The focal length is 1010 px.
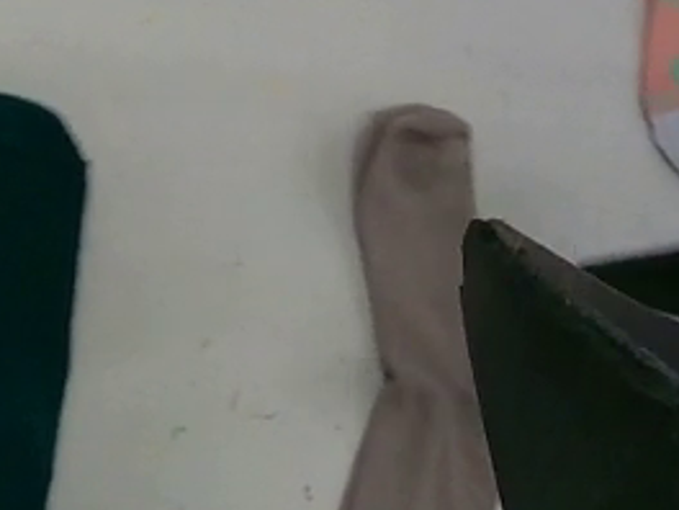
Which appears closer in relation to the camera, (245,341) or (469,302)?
(469,302)

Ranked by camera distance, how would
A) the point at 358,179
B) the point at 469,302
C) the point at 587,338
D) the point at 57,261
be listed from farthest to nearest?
the point at 358,179 → the point at 57,261 → the point at 469,302 → the point at 587,338

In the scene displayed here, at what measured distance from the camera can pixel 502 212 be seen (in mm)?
577

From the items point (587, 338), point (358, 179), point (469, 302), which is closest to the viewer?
point (587, 338)

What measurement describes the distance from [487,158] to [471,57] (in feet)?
0.203

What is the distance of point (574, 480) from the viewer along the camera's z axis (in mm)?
109

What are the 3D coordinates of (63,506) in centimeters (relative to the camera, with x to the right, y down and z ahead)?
(-10.5, 9.4, 38.5)

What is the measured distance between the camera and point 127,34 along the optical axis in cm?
44.9

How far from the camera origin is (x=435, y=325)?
514mm

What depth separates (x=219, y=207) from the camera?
0.459m

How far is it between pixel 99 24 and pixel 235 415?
0.600 ft

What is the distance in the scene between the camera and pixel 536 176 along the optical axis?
60.2 cm

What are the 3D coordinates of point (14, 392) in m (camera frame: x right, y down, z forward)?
(-0.121, 0.051, 0.372)

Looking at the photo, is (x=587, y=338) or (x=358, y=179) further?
(x=358, y=179)

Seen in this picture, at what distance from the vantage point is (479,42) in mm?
602

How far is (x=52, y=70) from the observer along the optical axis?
421 mm

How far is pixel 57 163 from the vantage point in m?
0.401

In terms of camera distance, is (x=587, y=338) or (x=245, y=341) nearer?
(x=587, y=338)

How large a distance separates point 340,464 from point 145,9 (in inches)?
8.91

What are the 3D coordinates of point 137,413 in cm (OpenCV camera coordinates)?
(-8.2, 6.3, 41.2)

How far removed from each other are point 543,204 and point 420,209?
0.107 metres

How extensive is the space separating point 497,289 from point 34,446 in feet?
0.917

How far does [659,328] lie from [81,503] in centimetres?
32.3
